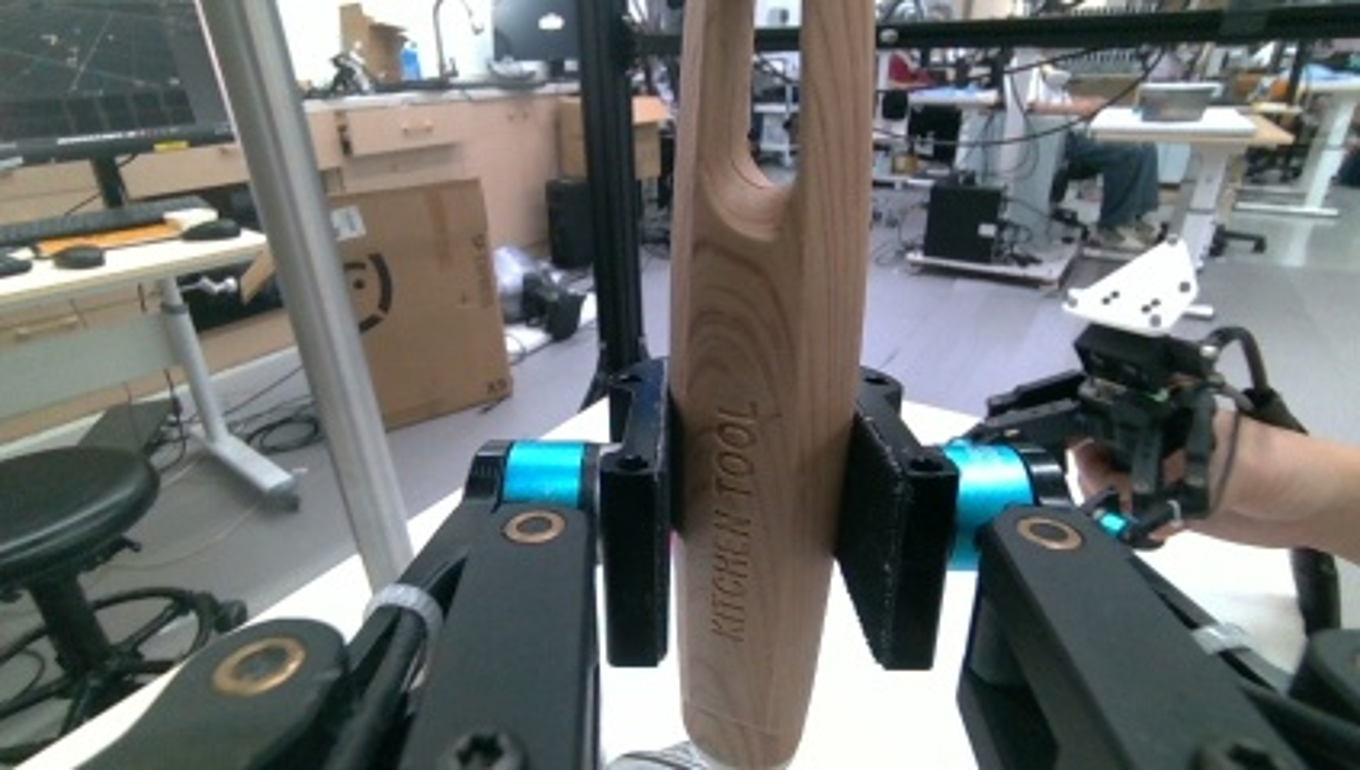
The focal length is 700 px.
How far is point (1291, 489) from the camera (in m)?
0.360
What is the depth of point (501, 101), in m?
3.043
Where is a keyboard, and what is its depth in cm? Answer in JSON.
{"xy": [142, 213], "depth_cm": 151.9}
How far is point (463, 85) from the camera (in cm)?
299.4
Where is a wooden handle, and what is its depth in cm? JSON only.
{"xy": [771, 242], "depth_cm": 8.2}
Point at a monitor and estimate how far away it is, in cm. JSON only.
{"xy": [110, 91], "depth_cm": 144.5}
